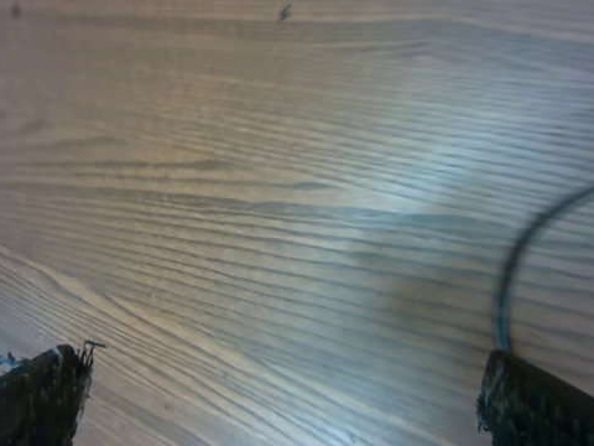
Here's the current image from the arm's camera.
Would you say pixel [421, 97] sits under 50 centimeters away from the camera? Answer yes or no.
yes
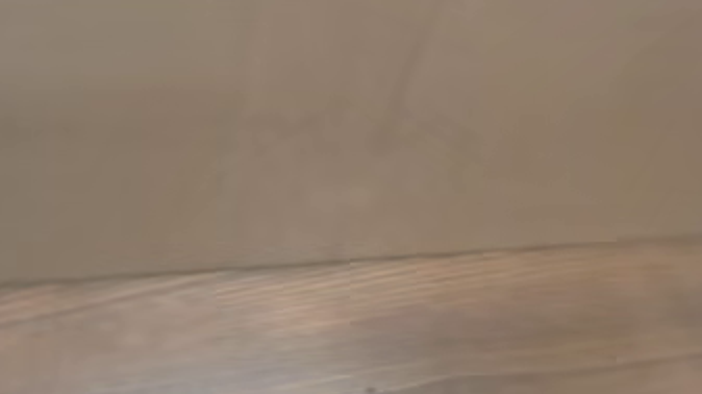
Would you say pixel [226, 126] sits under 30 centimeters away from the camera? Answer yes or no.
no
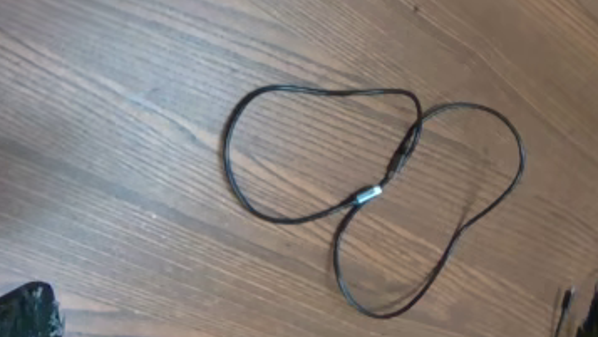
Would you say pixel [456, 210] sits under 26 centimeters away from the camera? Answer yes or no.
no
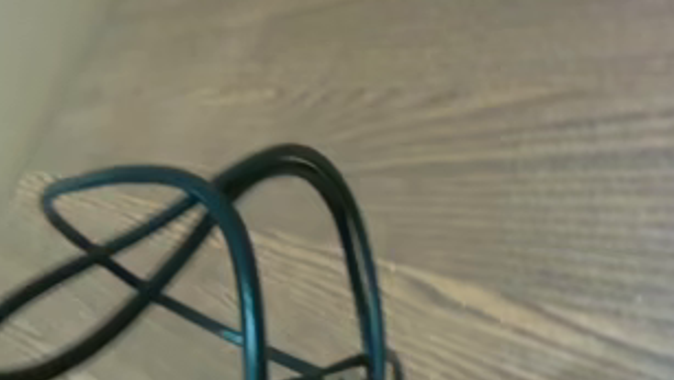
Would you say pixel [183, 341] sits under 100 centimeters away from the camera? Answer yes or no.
yes
